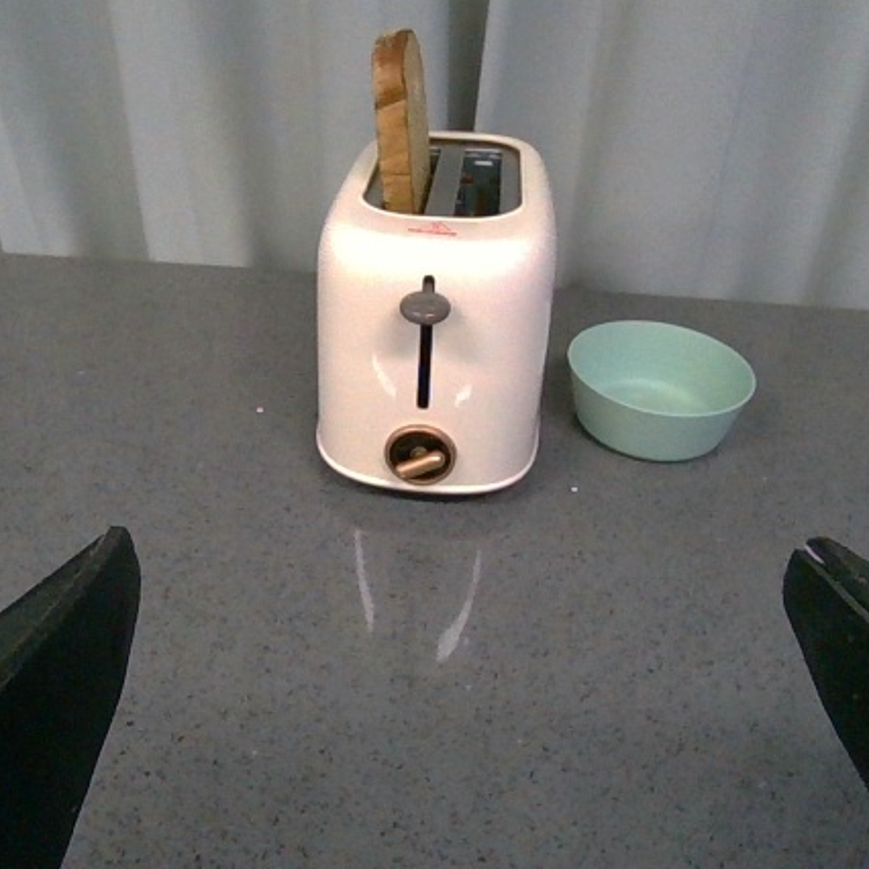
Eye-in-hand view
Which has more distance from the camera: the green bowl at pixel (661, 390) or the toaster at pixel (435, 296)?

the green bowl

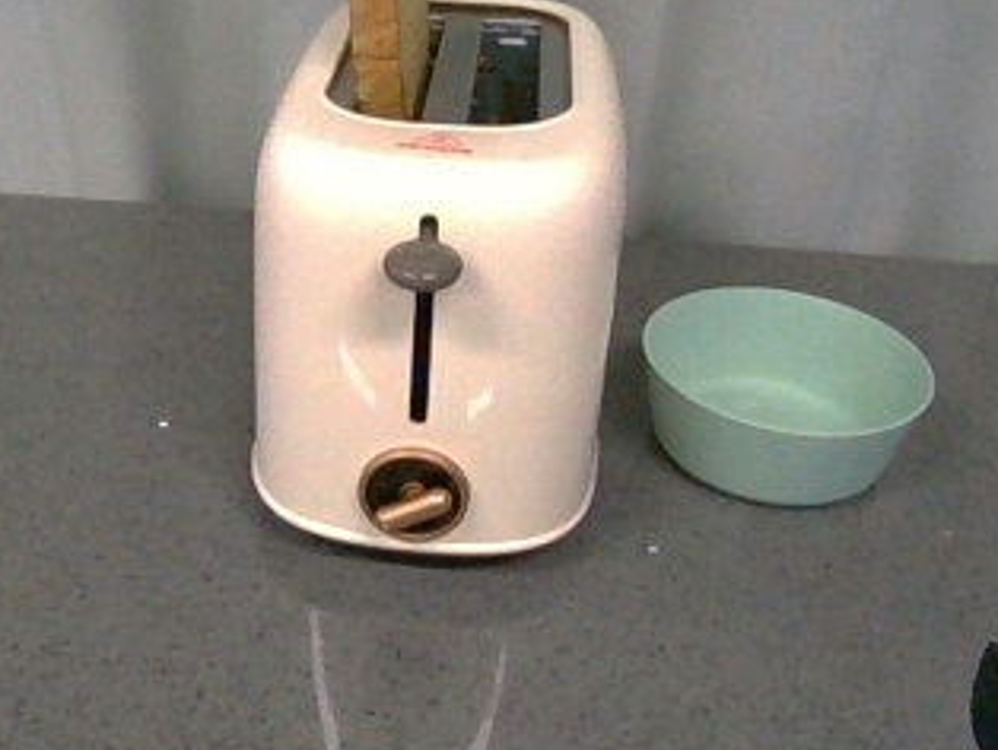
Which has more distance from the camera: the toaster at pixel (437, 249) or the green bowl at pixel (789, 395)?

the green bowl

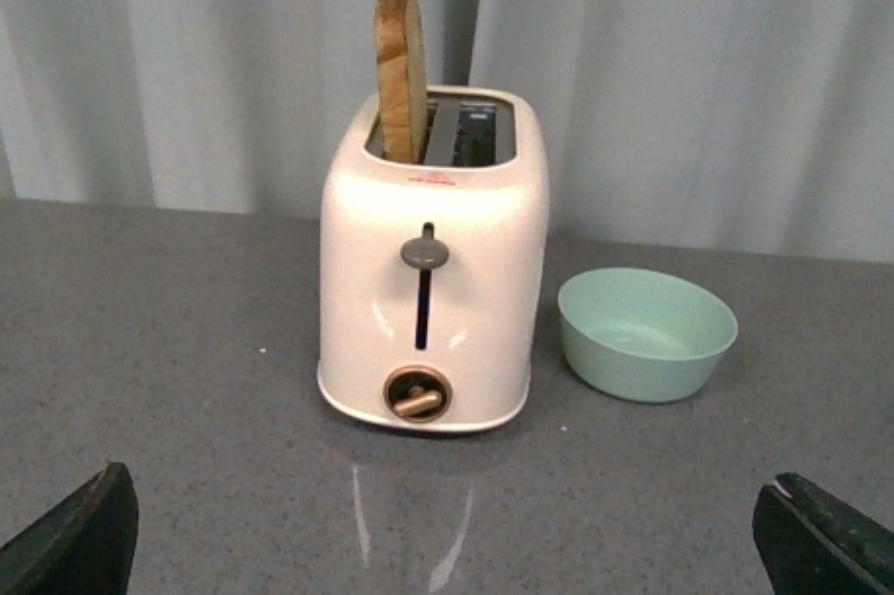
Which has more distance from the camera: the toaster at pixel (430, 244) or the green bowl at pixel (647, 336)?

the green bowl

